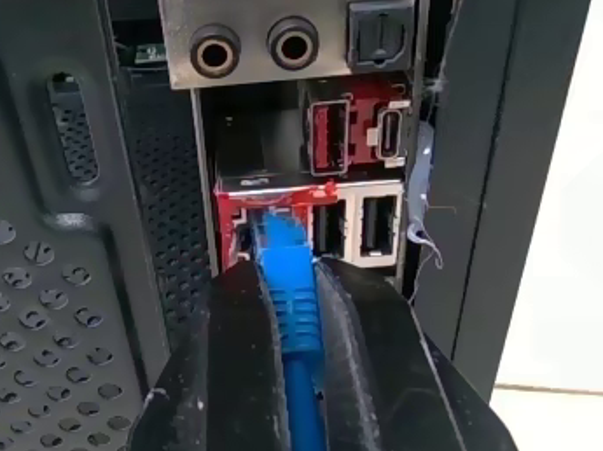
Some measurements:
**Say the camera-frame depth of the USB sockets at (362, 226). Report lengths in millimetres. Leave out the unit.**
133

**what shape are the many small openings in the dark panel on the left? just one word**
round

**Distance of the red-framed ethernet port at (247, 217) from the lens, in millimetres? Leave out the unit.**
122

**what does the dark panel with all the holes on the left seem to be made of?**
it looks like it's made of black painted metal.

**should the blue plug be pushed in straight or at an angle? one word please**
straight

